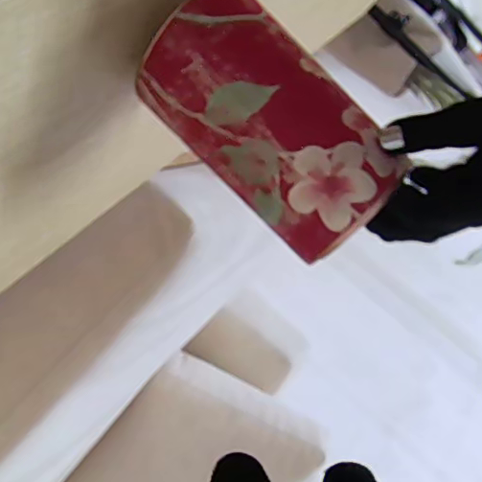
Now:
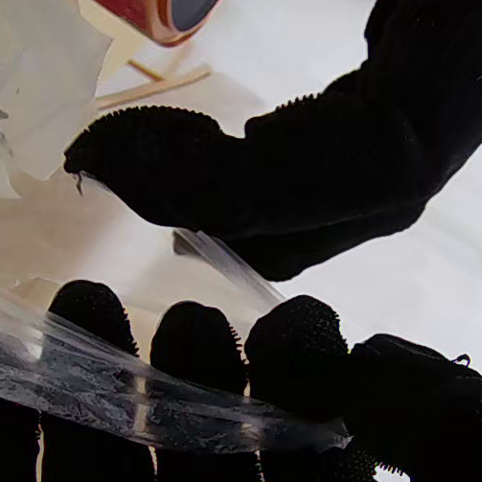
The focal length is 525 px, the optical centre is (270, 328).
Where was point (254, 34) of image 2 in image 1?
hidden
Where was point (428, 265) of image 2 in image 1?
[435, 371]
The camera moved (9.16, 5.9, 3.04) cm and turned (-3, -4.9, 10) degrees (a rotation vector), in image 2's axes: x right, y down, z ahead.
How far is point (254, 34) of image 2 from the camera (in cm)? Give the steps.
Match in image 1: hidden, so can't triangulate
Depth by eye ≈ 83.1 cm
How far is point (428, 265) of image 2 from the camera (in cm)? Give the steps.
Match in image 1: (435, 371)
Lens distortion: small
Without the rotation = (435, 371) rotated by (3, 4.9, -10) degrees = (488, 310)
Parallax in x = 488 - 428 = 60 px
Pixels from centre = 488 - 270 = 218 px
Depth = (focal length * move right - pixels from centre * move ahead) / parallax = (525 * 9.16 - 218 * 3.04) / 60 = (4809 - 662.72) / 60 = 4146.28 / 60 = 69.1 cm
